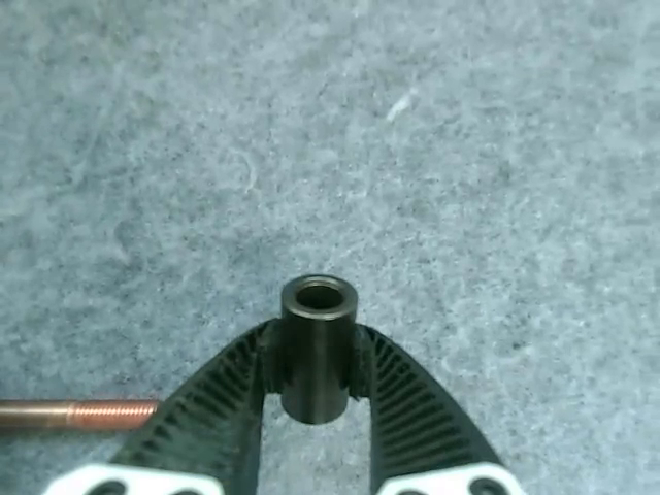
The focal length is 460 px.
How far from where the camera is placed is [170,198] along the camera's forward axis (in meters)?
0.161

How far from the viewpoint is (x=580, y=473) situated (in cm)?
14.6

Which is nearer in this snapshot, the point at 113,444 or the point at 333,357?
the point at 333,357

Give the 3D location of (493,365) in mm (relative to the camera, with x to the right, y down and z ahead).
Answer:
(48, 38, 149)

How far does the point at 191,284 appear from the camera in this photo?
0.522 feet

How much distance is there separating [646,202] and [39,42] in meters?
0.215

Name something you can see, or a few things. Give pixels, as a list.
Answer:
- upright black sleeve [318,310]

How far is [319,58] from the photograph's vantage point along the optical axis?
0.519 ft

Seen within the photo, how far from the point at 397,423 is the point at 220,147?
0.364ft

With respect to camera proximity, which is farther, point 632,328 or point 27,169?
point 27,169

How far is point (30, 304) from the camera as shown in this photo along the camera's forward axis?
0.540ft

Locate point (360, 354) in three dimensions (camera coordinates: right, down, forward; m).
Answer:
(0.004, 0.026, 0.114)

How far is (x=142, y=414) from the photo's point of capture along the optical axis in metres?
0.155

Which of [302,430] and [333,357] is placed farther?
[302,430]

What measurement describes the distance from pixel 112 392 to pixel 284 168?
9.7 cm

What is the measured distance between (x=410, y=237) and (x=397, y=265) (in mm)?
10

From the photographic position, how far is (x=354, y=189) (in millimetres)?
155

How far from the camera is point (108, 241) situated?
0.534 ft
